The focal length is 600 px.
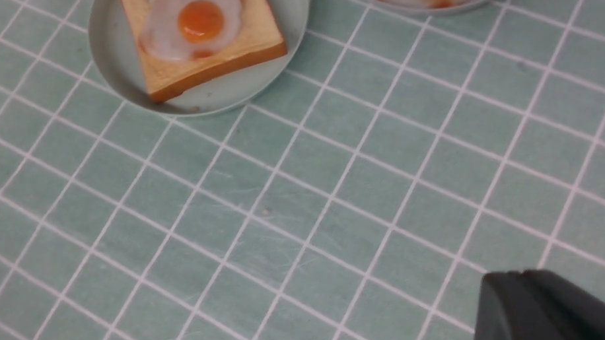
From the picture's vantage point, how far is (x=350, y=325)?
1.332 ft

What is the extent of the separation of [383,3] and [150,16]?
190 millimetres

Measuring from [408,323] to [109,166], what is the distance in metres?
0.259

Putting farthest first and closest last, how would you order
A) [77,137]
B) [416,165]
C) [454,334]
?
[77,137]
[416,165]
[454,334]

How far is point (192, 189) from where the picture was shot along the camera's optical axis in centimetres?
45.8

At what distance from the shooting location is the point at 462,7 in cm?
46.2

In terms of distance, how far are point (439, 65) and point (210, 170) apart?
194mm

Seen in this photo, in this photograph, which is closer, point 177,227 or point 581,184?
point 581,184

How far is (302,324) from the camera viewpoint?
0.411 meters

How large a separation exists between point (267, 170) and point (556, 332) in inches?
14.57

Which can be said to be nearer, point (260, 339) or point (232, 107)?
point (260, 339)

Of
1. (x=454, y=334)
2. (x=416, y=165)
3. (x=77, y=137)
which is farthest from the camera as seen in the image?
(x=77, y=137)

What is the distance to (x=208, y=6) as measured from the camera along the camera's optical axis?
1.590 feet

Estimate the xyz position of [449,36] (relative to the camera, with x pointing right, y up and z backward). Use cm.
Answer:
(11.4, 10.4, -47.2)

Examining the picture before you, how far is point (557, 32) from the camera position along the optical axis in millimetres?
460

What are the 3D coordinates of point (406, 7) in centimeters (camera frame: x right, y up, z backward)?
(8.0, 12.6, -46.8)

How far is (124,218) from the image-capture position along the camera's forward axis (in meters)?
0.458

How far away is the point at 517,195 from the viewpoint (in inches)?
16.56

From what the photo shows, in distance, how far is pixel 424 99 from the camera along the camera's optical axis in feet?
1.497

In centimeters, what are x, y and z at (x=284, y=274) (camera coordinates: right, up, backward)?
(-1.3, -7.4, -42.5)

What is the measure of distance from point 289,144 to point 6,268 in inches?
9.39

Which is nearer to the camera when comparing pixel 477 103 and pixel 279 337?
pixel 279 337

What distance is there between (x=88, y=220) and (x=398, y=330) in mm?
248
